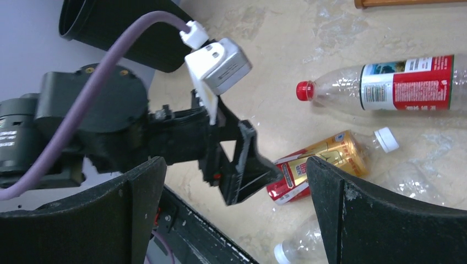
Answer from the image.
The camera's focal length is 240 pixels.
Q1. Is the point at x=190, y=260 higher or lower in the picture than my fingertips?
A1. The point at x=190, y=260 is lower in the picture.

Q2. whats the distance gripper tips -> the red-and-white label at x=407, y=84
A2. It measures 245 millimetres.

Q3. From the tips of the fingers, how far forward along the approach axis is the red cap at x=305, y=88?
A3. Still 209 millimetres.

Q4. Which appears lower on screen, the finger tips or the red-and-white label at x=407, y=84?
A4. The finger tips are lower in the 2D image.

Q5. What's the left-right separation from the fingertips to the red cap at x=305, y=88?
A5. About 108 millimetres to the right, I think.

